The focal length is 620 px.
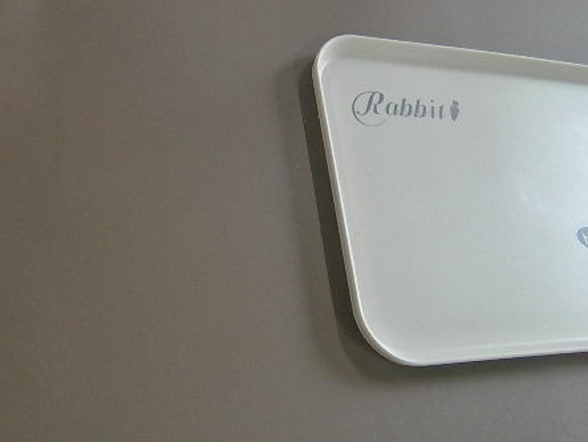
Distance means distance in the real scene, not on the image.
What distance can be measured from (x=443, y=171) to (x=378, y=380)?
0.499 ft

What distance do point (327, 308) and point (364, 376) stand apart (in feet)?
0.138

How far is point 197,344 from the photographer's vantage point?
1.037 feet

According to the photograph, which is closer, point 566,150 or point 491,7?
point 566,150

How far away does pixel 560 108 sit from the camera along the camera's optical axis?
49.0 cm

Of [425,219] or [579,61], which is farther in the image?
[579,61]

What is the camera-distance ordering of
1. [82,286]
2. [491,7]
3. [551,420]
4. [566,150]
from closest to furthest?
[82,286]
[551,420]
[566,150]
[491,7]

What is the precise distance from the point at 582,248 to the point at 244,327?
0.254m

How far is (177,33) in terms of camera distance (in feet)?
1.259

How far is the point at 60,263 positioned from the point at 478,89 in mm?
321

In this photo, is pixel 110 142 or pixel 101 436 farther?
pixel 110 142

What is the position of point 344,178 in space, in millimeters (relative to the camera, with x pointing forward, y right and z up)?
(388, 31, 26)

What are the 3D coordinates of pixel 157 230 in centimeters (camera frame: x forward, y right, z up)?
(33.1, -7.4, -0.5)

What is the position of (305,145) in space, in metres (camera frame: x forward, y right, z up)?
(0.389, 0.007, 0.047)

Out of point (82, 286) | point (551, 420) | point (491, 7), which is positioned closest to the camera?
point (82, 286)

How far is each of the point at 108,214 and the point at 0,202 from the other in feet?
0.176

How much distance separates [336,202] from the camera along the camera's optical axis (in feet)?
1.212

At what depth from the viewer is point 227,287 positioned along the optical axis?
1.096 ft

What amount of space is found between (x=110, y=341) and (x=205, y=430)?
0.210ft

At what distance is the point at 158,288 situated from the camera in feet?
1.048

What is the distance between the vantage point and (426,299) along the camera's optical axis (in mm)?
378

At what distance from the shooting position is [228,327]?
326 millimetres

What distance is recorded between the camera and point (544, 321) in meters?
0.405
